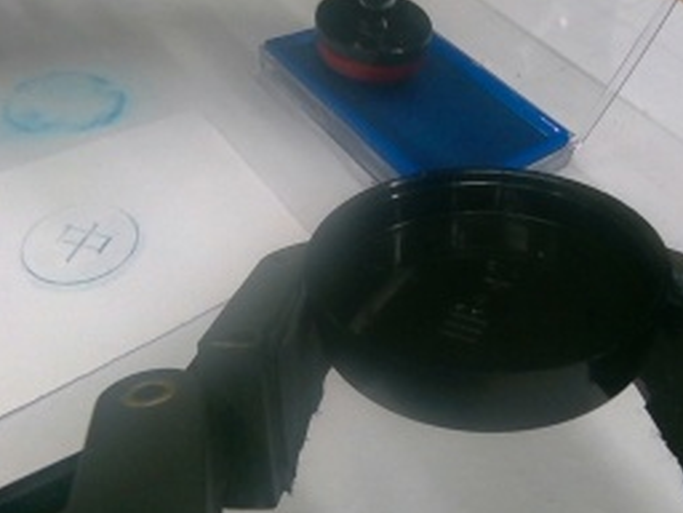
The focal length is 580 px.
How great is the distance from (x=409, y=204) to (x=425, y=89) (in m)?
0.195

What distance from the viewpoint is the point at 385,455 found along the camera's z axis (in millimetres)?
177

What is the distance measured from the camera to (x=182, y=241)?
23.0 centimetres

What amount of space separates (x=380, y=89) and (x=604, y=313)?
0.703ft

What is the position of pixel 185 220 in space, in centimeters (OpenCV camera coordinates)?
(-5.9, -1.4, 23.8)

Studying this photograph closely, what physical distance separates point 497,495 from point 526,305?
0.357 ft

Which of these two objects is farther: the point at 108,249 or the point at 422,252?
the point at 108,249

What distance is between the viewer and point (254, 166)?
10.18 inches

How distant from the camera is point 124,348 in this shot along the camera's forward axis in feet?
0.656

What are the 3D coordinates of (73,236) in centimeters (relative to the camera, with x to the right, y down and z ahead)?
(-9.7, -0.7, 23.1)

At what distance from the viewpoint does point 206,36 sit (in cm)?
32.2

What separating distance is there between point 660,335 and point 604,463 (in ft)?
0.397

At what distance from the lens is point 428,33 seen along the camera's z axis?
0.263 meters

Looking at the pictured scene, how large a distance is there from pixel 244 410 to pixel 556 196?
60 mm

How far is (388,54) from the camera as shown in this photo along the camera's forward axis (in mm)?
256

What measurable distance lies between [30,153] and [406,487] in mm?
203

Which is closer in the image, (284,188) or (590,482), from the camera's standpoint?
(590,482)

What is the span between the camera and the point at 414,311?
3.38 inches

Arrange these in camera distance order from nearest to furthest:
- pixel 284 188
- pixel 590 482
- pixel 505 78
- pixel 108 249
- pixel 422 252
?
pixel 422 252, pixel 590 482, pixel 108 249, pixel 284 188, pixel 505 78

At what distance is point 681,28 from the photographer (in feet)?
1.193

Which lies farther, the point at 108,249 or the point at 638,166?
the point at 638,166

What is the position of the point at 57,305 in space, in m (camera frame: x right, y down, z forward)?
(-0.094, 0.017, 0.210)

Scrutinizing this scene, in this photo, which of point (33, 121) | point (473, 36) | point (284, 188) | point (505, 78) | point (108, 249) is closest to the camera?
point (108, 249)
